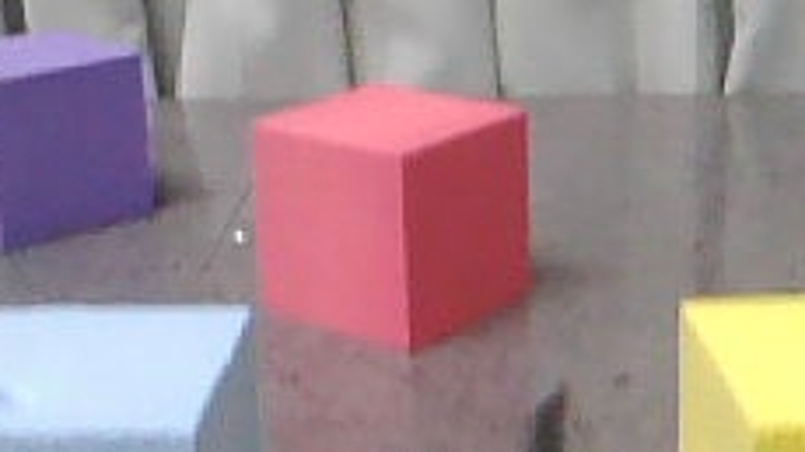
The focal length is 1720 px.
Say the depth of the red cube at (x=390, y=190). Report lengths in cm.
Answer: 48.6
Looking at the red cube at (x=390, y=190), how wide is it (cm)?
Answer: 8.2
